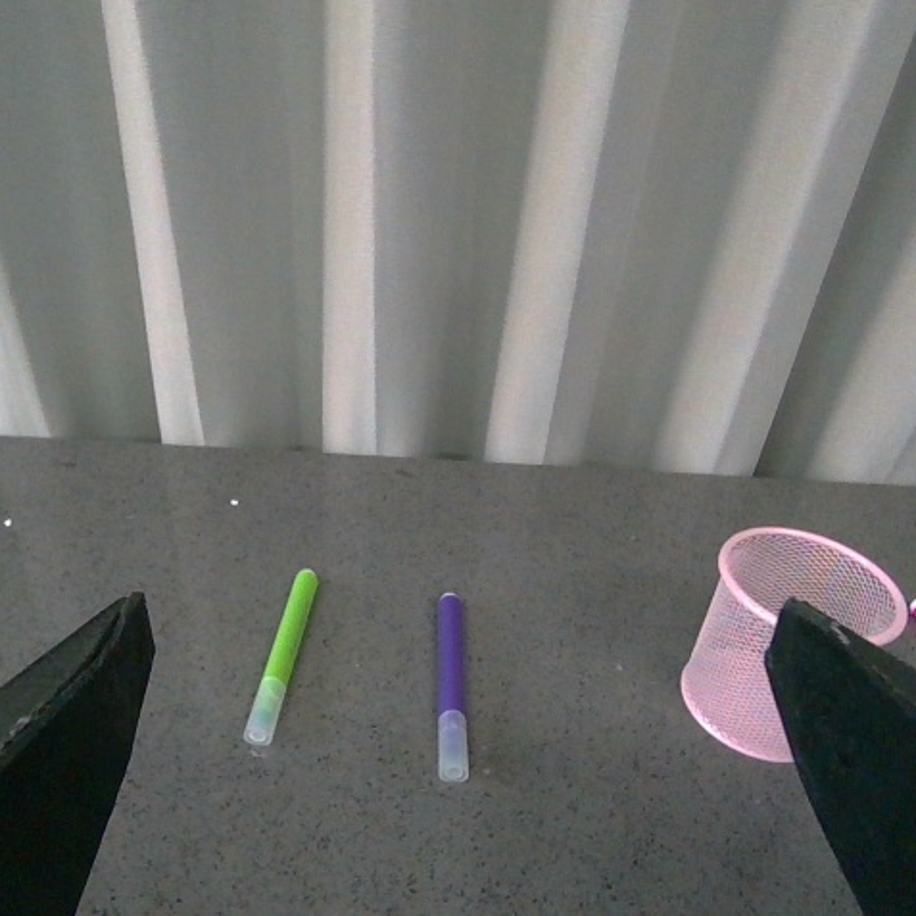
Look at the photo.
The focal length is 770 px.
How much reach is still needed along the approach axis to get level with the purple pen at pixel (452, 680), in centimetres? 25.0 centimetres
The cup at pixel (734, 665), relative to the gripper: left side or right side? Right
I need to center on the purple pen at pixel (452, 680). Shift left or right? Right
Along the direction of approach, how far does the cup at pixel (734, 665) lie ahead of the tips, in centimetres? 22.0 centimetres
